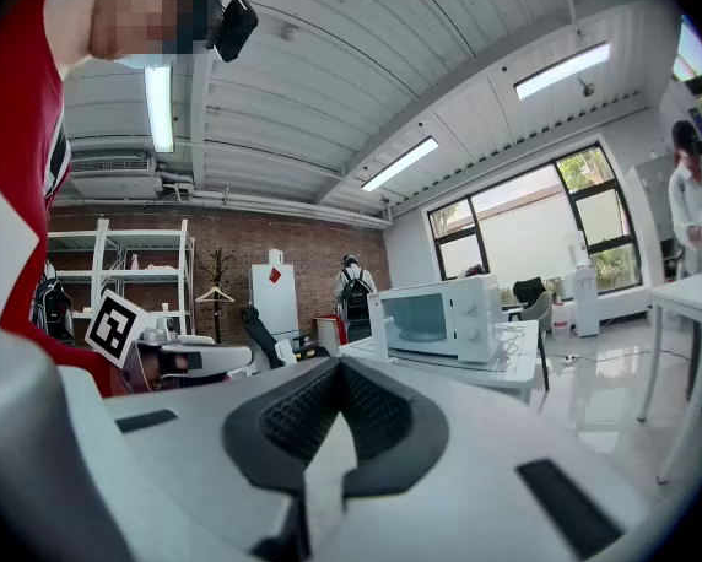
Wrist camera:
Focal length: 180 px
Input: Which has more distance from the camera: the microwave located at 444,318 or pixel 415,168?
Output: Pixel 415,168 is the farther one.
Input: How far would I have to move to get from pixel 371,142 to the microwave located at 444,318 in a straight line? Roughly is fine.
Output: The distance is about 2.2 meters.
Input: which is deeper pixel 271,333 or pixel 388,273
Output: The farther one is pixel 388,273.
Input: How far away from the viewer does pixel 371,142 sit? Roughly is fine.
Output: It's roughly 1.9 meters from the lens.
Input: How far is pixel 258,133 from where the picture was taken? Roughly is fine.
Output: Roughly 1.5 meters.
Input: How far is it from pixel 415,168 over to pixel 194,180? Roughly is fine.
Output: Straight line: 3.2 meters.
